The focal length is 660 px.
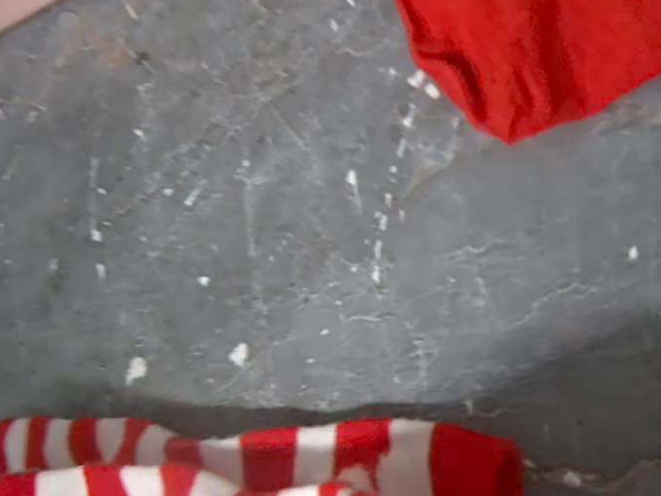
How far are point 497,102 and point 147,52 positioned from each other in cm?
14.8

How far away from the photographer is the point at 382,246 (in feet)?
0.607

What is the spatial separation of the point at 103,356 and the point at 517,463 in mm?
169

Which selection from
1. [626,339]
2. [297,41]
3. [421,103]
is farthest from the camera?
[297,41]

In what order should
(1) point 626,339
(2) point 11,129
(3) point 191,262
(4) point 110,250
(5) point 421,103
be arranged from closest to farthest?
(1) point 626,339
(5) point 421,103
(3) point 191,262
(4) point 110,250
(2) point 11,129

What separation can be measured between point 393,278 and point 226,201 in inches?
2.72

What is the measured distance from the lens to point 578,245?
14.8 centimetres

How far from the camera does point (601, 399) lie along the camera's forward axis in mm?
139

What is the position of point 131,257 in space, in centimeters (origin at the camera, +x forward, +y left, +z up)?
(25.8, 6.6, -0.6)

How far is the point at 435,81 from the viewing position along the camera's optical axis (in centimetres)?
16.5

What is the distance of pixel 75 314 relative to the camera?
0.277 meters

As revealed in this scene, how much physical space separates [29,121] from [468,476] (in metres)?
0.232

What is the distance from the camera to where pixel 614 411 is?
137 millimetres

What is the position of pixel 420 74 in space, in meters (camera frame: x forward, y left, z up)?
(0.183, -0.025, 0.042)

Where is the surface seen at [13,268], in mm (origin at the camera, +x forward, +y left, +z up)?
(307, 122, -11)

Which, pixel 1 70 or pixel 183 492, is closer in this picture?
pixel 183 492

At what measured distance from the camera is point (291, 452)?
18.9cm

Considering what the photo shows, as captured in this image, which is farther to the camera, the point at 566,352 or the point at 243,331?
the point at 243,331

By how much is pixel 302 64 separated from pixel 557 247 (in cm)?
9.7

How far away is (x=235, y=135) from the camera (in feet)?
0.747

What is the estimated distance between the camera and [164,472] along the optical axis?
0.202 meters

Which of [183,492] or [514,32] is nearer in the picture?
[514,32]

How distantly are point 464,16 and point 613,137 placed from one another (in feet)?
0.146
